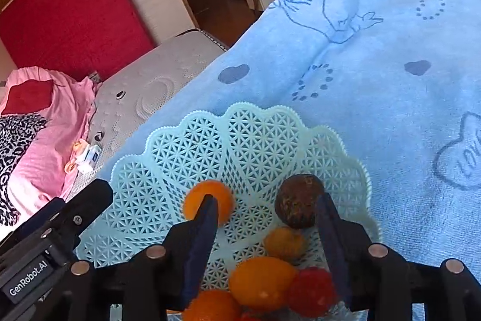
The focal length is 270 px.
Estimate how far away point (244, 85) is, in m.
0.273
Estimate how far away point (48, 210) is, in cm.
17.3
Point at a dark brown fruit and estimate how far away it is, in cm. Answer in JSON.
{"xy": [294, 205], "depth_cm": 17.2}
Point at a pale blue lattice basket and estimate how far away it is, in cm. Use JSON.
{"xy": [248, 148], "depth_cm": 22.8}
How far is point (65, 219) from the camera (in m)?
0.105
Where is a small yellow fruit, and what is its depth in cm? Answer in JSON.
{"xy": [287, 244], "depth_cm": 16.2}
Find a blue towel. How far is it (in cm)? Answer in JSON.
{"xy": [450, 88], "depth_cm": 22.0}
